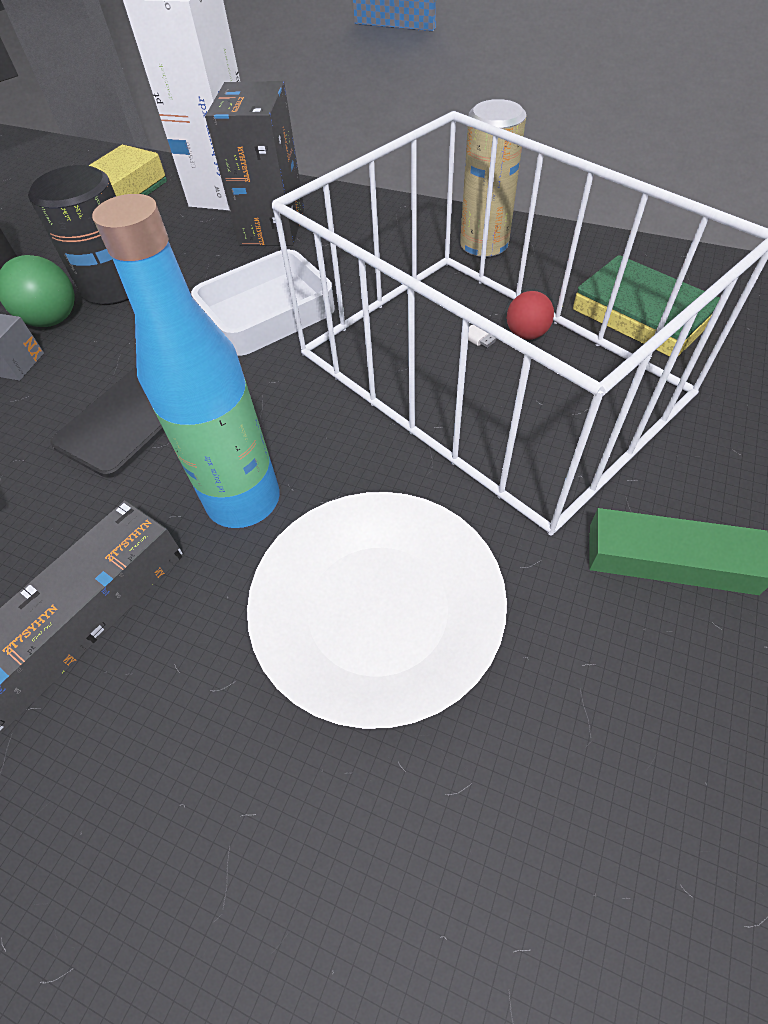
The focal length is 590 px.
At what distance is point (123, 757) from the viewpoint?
14.20 inches

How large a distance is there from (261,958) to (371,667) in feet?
0.53

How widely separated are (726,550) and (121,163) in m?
0.79

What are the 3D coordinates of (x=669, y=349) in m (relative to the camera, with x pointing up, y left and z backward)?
(0.147, -0.258, -0.533)

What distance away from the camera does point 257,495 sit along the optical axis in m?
0.43

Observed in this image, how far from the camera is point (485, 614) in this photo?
38.5 cm

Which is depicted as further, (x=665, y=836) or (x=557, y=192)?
(x=557, y=192)

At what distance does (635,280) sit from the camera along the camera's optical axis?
1.853 feet

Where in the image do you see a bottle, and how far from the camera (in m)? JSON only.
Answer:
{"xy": [189, 369], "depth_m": 0.333}

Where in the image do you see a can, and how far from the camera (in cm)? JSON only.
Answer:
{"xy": [479, 177], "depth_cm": 57.2}

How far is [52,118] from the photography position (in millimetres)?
2345

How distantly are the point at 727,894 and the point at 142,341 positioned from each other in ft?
1.41

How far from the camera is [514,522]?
0.45m

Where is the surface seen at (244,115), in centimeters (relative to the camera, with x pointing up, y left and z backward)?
(37.9, 13.3, -56.4)

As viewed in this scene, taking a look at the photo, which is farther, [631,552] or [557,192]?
[557,192]

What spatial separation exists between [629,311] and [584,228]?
185 mm

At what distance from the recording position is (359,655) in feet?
1.27

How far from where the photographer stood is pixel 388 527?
43.5 centimetres

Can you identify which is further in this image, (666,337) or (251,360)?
(251,360)
